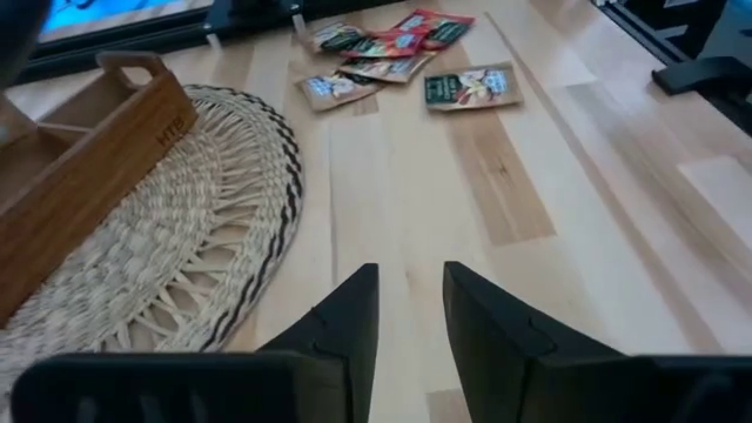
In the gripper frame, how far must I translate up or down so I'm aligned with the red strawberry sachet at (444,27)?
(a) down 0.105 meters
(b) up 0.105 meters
(b) up 0.105 meters

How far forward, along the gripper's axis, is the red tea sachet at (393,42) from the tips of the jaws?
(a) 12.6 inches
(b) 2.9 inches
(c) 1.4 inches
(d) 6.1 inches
(a) 12.6 inches

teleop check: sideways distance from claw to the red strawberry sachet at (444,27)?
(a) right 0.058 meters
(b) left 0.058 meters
(a) right 0.058 meters

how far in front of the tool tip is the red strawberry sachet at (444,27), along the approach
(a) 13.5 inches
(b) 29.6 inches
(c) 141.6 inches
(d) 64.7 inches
(a) 13.5 inches

